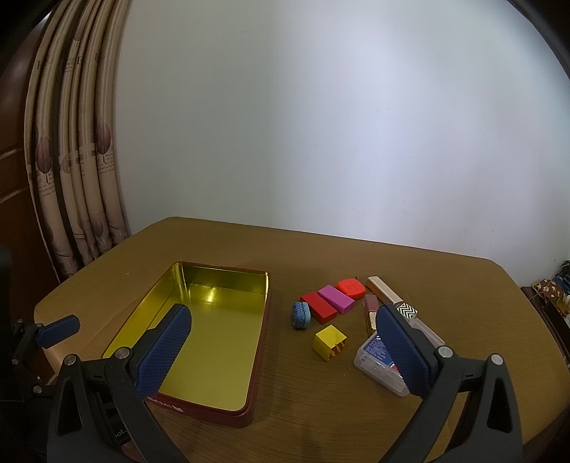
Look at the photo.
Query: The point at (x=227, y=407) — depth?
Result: approximately 183 mm
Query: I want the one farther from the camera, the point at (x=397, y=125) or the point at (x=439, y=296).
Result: the point at (x=397, y=125)
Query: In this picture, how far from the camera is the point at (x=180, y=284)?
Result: approximately 358 mm
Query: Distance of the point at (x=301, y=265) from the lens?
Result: approximately 456 mm
